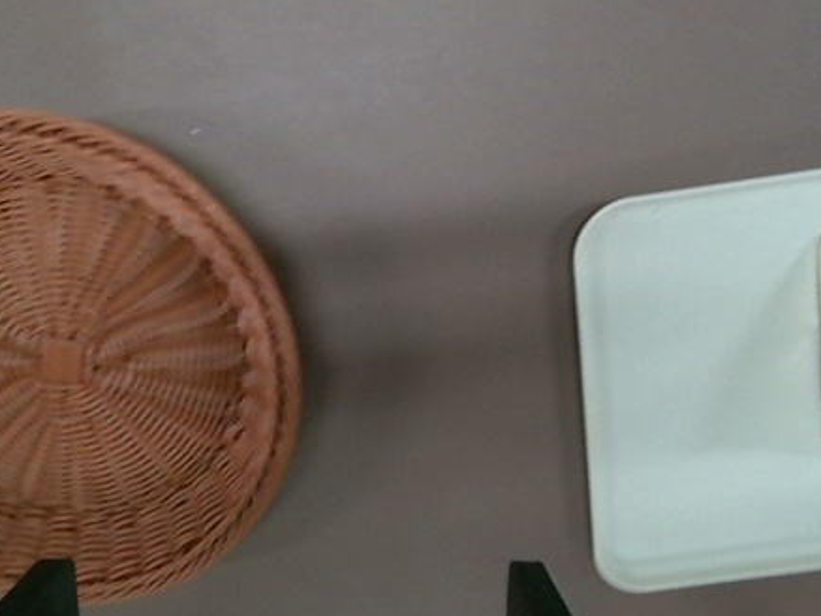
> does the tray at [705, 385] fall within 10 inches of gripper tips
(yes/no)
No
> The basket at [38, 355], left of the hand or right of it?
Left, judging by the image.
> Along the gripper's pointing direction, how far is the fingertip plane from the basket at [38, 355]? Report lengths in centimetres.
That'd be 29 centimetres.
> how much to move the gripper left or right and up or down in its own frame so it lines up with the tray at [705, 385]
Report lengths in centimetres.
The gripper should go 24 centimetres right and 3 centimetres down.
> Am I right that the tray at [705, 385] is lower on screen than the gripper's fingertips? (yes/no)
No.
